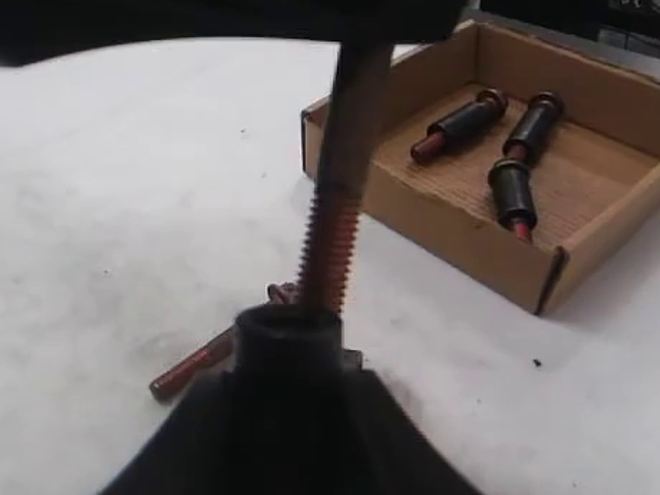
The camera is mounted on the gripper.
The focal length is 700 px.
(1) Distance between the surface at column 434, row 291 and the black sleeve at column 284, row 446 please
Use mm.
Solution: approximately 228 mm
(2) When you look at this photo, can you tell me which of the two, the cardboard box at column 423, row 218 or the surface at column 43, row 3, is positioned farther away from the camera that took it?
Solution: the cardboard box at column 423, row 218
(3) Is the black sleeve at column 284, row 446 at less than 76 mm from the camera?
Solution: no
